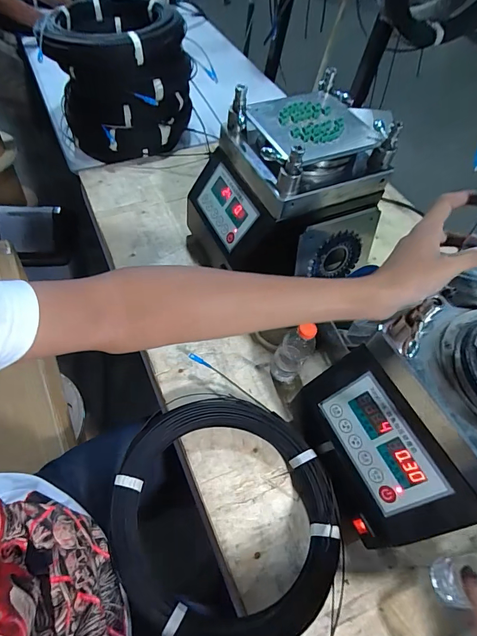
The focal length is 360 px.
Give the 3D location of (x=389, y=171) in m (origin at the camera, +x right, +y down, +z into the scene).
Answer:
(0.237, -0.234, 0.633)

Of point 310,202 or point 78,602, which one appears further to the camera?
point 310,202

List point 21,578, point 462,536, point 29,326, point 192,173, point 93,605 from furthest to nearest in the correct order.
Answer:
point 192,173 > point 462,536 > point 93,605 > point 21,578 > point 29,326

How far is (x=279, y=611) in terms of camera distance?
426 millimetres

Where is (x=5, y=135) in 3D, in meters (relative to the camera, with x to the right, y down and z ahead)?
(-1.218, -0.943, 1.809)

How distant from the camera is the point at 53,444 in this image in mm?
647

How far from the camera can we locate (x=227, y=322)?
1.173ft

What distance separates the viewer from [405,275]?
377 mm

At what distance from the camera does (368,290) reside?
37.6cm

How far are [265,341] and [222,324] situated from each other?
0.32 meters

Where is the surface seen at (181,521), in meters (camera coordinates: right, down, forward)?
(-0.176, 0.620, 1.056)

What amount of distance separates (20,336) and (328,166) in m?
0.53

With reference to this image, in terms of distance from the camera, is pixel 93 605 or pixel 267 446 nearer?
pixel 93 605

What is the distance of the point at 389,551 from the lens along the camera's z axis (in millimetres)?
524

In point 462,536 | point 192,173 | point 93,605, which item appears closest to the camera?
point 93,605

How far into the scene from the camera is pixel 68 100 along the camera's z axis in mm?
964

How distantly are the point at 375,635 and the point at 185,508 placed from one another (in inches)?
28.22

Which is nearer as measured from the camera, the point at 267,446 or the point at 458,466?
the point at 458,466

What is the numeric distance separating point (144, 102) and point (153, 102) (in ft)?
0.07

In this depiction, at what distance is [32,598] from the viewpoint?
0.862 ft

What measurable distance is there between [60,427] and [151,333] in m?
0.50

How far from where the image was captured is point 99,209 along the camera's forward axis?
850 millimetres

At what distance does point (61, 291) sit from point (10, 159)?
1.89 meters
